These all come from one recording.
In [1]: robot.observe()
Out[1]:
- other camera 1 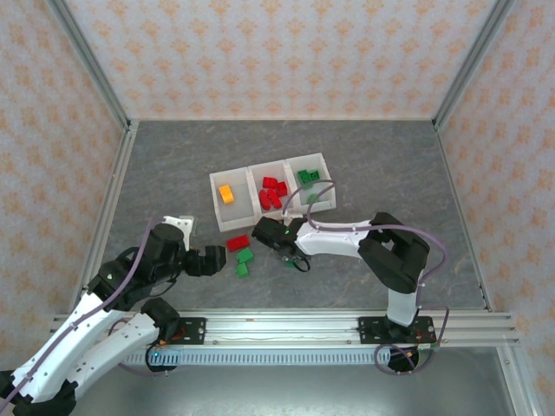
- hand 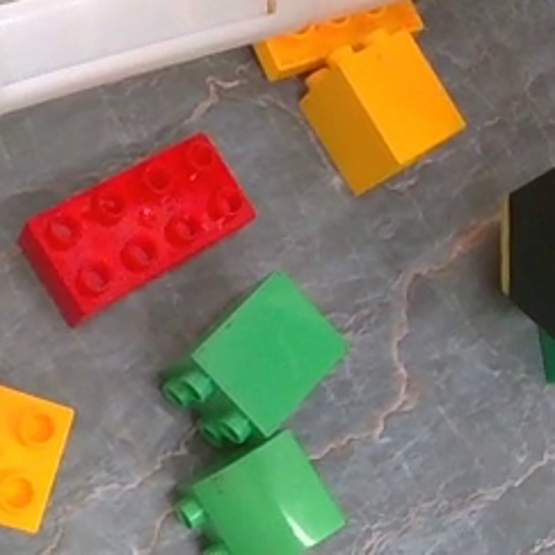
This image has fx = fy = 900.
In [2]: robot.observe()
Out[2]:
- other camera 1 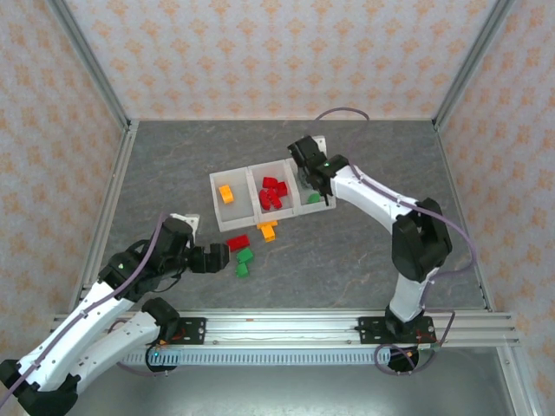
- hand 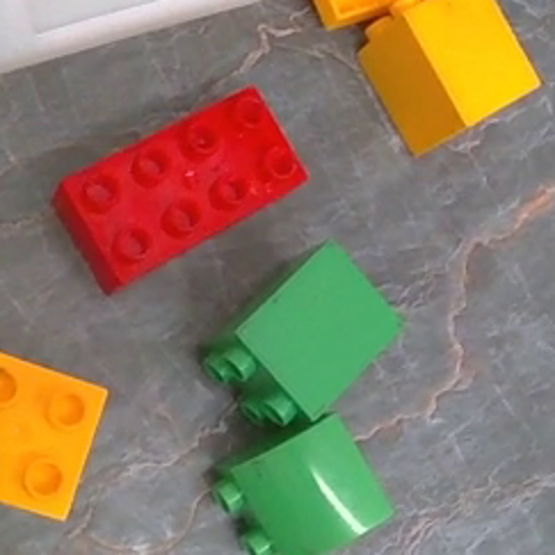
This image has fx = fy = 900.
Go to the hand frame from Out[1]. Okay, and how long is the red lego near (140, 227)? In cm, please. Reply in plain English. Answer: 6.6 cm, roughly.
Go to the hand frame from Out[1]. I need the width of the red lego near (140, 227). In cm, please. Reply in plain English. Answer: Probably around 3.2 cm.
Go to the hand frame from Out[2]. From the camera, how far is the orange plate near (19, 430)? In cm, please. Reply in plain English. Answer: It's 20.2 cm away.
